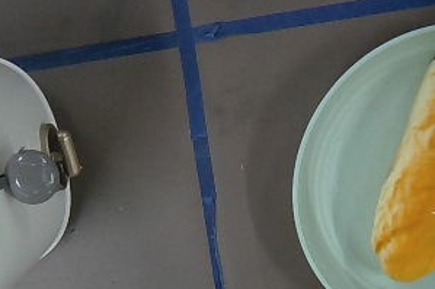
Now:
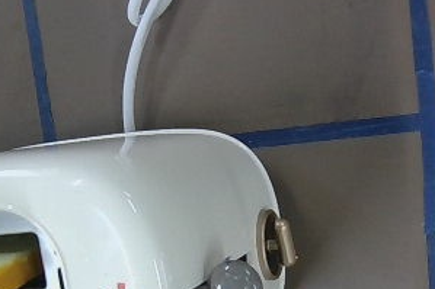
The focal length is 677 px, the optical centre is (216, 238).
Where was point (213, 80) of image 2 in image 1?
out of view
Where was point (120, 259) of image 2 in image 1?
out of view
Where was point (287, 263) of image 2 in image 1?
[72, 173]
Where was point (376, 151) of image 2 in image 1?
[141, 68]
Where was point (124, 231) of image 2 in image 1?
out of view
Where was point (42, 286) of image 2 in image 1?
out of view
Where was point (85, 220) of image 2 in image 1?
out of view
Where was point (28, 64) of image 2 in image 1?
out of view
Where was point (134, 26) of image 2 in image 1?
out of view
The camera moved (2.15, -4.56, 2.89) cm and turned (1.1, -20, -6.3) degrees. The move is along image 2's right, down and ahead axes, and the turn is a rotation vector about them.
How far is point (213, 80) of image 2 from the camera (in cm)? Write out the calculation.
In image 1: out of view, so can't triangulate
Depth by eye ≈ 41.0 cm
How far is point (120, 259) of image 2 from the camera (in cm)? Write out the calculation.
In image 1: out of view, so can't triangulate
Depth by eye ≈ 27.0 cm
